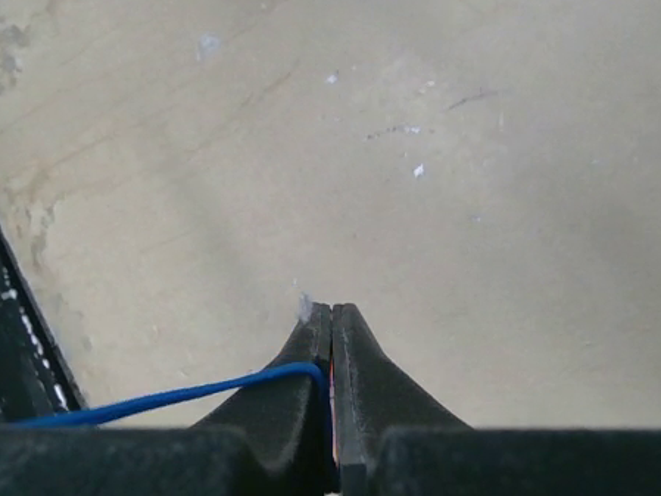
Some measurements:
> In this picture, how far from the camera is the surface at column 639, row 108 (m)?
Around 0.283 meters.
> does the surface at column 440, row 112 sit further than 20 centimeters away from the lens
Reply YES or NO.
YES
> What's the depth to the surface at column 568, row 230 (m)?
Its depth is about 0.287 meters.
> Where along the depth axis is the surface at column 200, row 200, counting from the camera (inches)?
14.2 inches, roughly.
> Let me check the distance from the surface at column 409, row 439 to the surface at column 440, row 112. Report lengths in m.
Roughly 0.297 meters in a straight line.
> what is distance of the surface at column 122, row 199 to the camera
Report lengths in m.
Roughly 0.380 meters.
